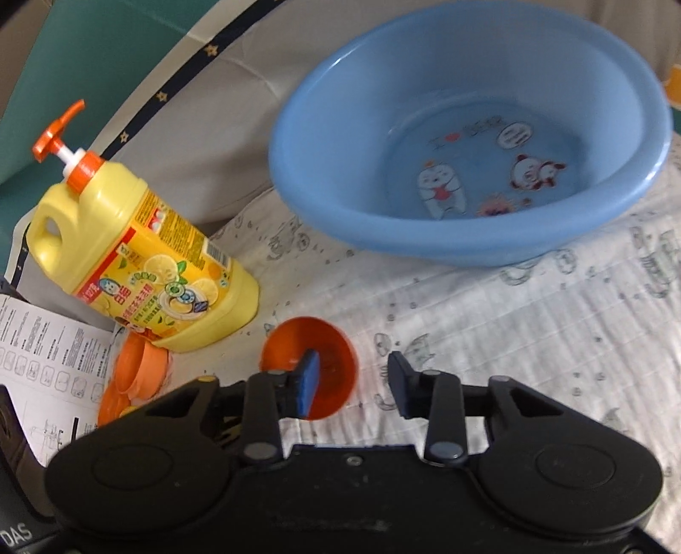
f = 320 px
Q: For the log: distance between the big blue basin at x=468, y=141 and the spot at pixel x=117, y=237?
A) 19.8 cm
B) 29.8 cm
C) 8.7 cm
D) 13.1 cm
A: B)
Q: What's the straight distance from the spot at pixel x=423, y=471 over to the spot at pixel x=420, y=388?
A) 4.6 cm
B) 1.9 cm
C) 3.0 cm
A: A)
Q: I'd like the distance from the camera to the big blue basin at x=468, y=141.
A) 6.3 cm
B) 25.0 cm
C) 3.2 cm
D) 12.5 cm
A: B)
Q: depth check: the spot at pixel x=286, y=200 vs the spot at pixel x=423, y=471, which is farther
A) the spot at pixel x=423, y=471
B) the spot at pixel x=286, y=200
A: B)
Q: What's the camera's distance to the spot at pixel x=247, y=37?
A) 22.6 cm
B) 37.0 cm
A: A)
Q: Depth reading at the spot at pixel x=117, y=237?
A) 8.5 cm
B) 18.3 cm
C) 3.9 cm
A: B)
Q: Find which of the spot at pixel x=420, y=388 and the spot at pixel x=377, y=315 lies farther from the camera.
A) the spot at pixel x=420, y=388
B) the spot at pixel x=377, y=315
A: B)
